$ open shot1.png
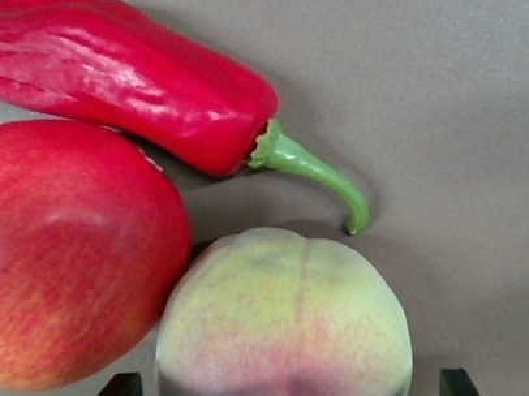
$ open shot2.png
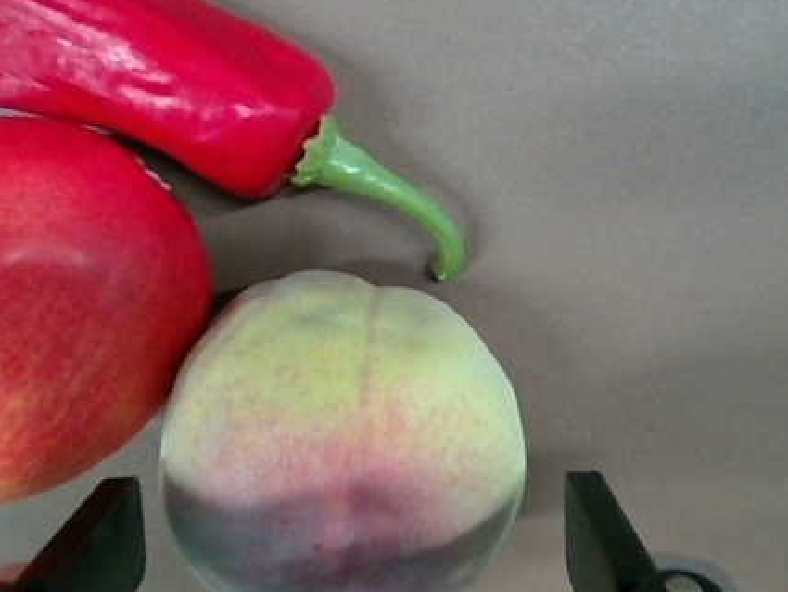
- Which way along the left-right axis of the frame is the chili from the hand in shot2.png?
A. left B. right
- A
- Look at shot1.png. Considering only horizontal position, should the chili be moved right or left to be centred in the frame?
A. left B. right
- B
